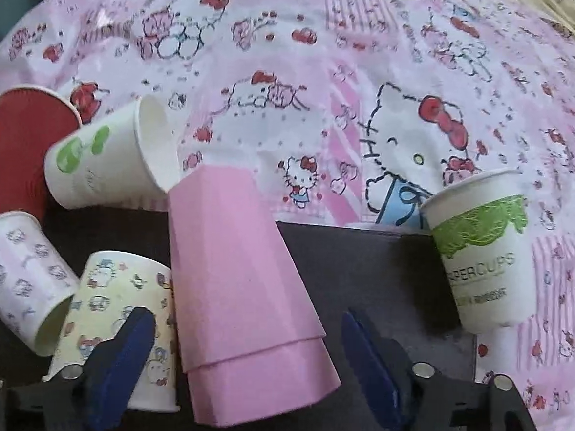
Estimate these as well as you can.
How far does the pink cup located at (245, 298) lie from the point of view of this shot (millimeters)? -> 117 millimeters
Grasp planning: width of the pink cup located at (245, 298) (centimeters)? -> 5.6 centimeters
